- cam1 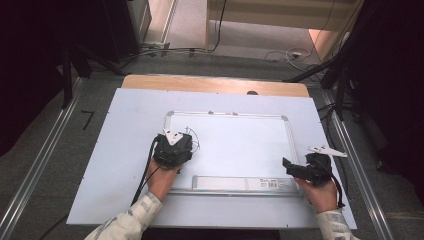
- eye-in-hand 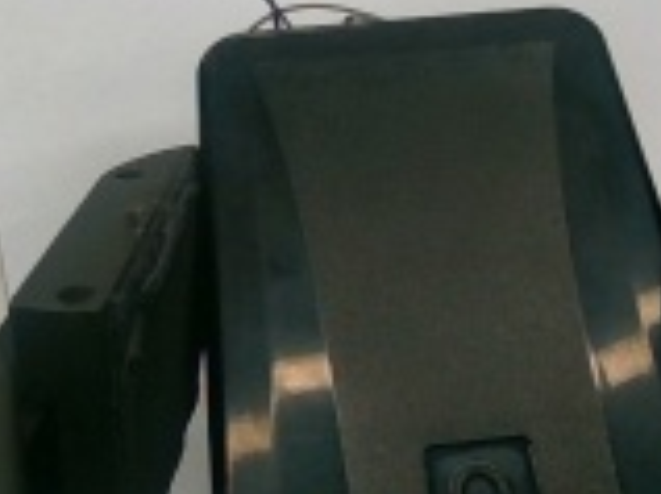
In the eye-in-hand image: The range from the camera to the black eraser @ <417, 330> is 8.0 centimetres.
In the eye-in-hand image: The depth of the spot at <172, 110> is 17.4 centimetres.
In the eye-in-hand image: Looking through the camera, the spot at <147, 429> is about 7.6 centimetres away.
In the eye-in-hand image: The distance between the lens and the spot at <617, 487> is 7.3 centimetres.
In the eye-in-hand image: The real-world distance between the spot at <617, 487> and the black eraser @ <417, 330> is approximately 2.1 centimetres.
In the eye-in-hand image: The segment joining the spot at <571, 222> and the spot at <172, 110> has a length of 10.7 centimetres.
